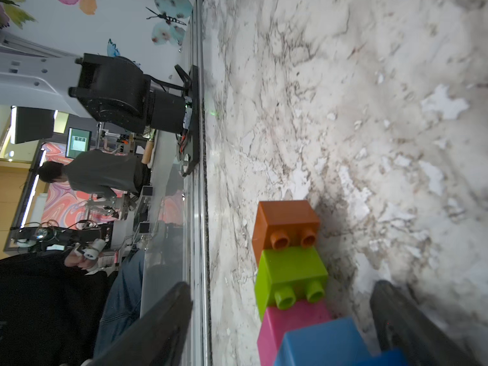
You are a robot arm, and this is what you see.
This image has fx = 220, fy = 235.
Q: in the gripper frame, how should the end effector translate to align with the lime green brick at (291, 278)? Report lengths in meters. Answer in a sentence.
Move 0.006 meters to the right and 0.005 meters up to align with the lime green brick at (291, 278).
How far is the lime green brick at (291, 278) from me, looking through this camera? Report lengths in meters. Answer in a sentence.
It's 0.097 meters away.
